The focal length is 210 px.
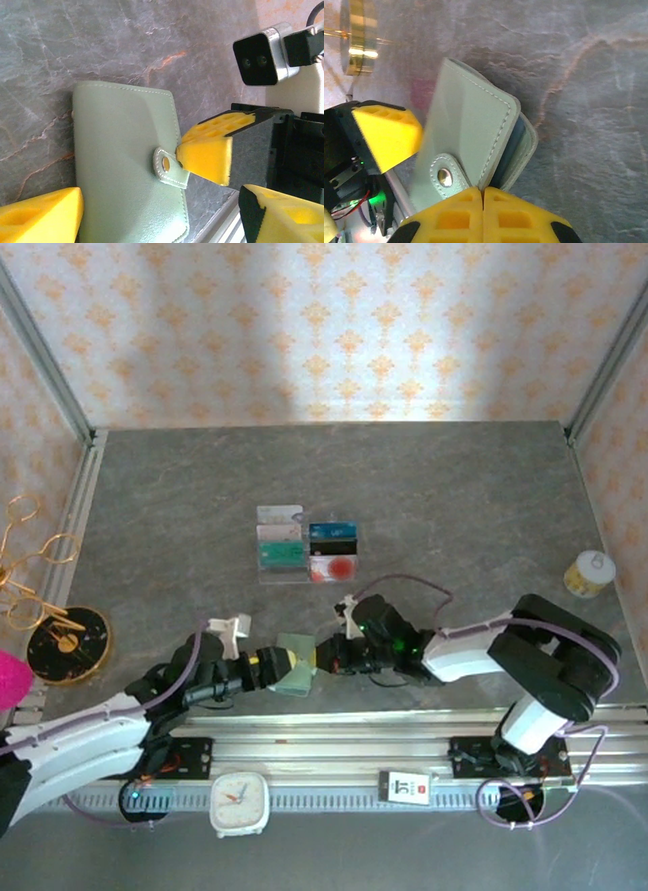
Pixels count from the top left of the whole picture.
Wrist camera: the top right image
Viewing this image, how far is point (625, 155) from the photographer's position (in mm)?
69

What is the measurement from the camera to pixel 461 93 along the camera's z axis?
0.105 m

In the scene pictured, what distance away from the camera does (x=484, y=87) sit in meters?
0.091

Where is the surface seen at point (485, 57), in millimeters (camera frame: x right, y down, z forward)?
(0, -36, 120)

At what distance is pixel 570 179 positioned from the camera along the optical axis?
0.085 metres

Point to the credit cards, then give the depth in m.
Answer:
(513, 145), 0.088 m

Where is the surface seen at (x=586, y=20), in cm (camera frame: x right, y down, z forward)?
(3.7, -3.7, 7.7)

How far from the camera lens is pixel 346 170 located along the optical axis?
177mm

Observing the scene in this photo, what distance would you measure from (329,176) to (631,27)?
0.679ft

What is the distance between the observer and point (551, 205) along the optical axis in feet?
0.301

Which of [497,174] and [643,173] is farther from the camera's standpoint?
[497,174]

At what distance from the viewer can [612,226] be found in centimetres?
7.4

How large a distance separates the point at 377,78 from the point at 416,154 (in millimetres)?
165

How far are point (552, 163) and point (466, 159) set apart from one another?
38mm

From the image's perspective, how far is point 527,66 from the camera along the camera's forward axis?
98 millimetres

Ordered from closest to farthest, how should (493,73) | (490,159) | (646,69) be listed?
1. (646,69)
2. (490,159)
3. (493,73)

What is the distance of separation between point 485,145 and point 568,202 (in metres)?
0.041
